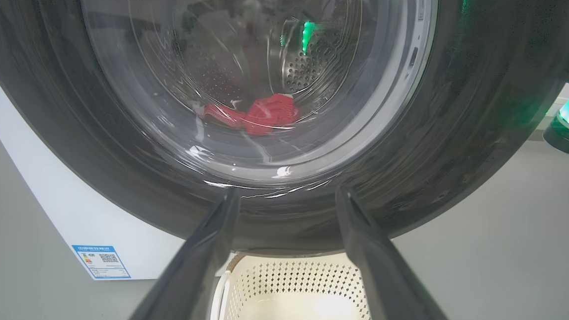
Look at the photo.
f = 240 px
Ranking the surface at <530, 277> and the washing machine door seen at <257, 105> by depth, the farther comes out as the surface at <530, 277>.
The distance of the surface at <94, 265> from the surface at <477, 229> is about 1.021 m.
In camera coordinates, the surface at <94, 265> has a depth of 0.437 m.
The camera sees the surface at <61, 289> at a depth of 0.465 m.
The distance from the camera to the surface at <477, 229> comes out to 0.735 m.
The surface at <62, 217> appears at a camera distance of 0.359 m.
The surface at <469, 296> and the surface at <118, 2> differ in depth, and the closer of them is the surface at <118, 2>.
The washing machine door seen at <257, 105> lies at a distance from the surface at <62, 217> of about 0.347 m.
